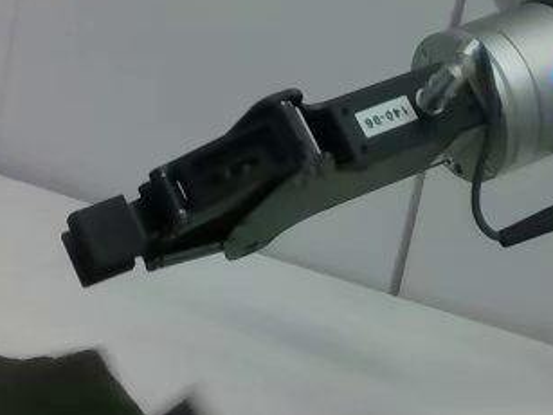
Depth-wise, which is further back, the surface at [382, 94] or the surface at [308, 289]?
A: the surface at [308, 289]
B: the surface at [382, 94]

A

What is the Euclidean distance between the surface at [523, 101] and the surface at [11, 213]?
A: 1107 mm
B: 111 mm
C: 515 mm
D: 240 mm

C

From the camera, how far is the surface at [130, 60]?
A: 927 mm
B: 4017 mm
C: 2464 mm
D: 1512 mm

A

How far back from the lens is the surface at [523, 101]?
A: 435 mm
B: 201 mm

A

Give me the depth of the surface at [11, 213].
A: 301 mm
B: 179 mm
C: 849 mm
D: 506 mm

C

